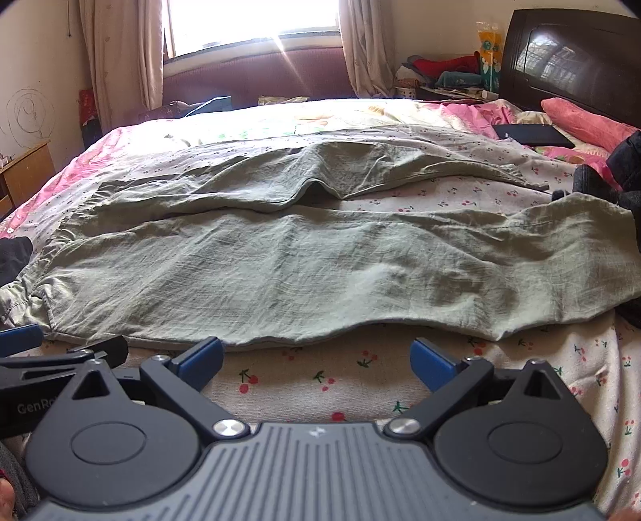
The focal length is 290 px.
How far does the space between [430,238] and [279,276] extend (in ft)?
0.481

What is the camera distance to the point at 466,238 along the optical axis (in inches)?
10.23

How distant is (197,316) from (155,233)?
0.156 metres

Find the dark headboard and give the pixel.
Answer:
(568, 55)

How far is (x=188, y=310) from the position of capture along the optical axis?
0.220 meters

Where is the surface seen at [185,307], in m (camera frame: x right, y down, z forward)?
(-0.106, 0.031, 0.222)

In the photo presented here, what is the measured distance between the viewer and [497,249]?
25.1 cm

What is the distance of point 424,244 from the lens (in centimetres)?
26.0

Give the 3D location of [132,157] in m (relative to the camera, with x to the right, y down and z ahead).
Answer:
(-0.472, -0.286, 0.618)

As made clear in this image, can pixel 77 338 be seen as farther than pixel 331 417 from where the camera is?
Yes

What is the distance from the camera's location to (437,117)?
67.6 centimetres

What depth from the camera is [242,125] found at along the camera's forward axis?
74.9 cm

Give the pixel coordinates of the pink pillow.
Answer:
(585, 120)

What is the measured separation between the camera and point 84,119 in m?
1.635

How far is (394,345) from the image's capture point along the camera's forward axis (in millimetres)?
181

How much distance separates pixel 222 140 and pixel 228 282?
0.532 metres

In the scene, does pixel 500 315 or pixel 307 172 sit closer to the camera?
pixel 500 315

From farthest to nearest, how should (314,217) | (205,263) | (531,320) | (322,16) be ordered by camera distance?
(322,16) → (314,217) → (205,263) → (531,320)

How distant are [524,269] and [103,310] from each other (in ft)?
1.266
